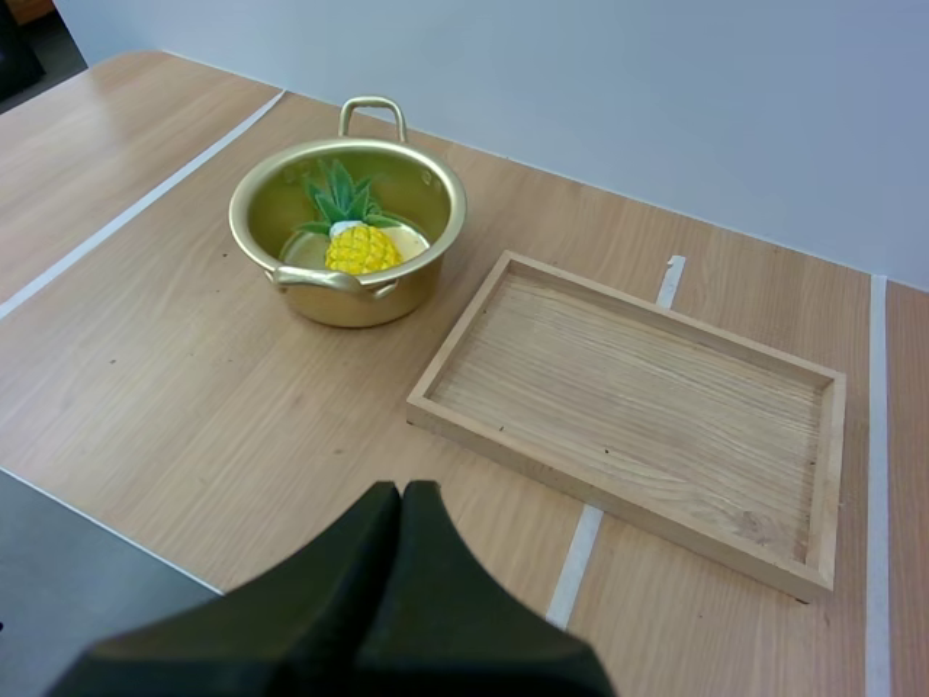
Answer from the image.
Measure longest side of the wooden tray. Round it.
about 26 cm

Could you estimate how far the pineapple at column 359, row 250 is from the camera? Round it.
about 39 cm

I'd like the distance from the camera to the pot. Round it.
about 46 cm

